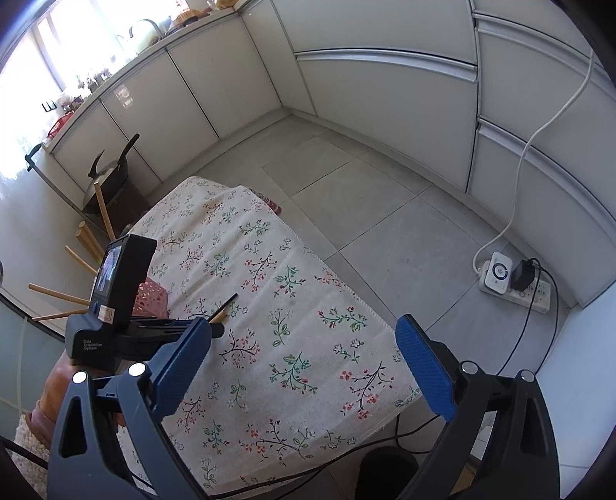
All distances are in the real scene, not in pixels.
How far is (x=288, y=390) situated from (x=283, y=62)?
1141mm

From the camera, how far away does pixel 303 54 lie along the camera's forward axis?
0.642m

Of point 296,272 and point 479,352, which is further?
point 479,352

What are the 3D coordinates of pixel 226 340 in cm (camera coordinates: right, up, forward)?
(-9.6, -10.7, 27.2)

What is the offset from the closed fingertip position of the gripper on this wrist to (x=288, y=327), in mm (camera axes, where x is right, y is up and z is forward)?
(-19, -45, 129)

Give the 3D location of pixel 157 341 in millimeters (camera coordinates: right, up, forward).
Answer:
(-113, -67, 149)

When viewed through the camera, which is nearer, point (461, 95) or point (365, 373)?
point (365, 373)

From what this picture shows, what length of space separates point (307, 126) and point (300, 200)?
57.5cm

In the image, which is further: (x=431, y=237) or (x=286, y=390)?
(x=431, y=237)

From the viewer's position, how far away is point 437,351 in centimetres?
7.6

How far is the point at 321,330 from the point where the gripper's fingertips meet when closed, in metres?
0.122

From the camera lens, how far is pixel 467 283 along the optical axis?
1.472 feet

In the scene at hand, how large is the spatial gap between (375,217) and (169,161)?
109.4 centimetres

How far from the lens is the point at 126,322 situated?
0.140 meters

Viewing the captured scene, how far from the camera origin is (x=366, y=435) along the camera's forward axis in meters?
0.172

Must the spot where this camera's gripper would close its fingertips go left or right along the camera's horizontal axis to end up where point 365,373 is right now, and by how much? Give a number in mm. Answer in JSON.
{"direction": "right", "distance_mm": 59}

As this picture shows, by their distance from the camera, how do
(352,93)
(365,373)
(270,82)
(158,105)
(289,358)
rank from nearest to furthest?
(365,373)
(289,358)
(352,93)
(158,105)
(270,82)

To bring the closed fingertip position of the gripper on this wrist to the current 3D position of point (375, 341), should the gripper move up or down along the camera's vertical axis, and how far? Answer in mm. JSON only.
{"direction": "down", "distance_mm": 50}

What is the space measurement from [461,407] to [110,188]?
1.163 m

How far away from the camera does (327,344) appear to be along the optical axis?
9.10 inches

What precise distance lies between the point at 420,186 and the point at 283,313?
60.4cm

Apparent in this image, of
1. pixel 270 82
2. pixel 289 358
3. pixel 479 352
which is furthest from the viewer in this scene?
pixel 270 82

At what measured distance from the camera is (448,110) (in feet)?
1.192

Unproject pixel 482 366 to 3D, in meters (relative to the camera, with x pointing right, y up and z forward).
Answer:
(0.369, -0.231, 0.344)

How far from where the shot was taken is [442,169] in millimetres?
510

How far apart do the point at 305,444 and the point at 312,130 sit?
1176 millimetres

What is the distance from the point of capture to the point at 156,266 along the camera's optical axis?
405mm
